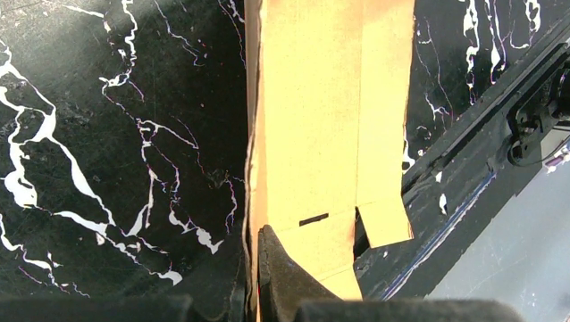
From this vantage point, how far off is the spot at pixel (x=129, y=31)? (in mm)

about 207 mm

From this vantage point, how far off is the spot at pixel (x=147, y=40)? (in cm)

about 21.3 cm

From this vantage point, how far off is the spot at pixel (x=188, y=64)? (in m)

about 0.228 m

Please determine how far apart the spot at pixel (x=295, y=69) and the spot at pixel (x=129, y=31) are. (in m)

about 0.108 m

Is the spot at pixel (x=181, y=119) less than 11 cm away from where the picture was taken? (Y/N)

N

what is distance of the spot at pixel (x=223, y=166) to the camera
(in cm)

about 25.4 cm

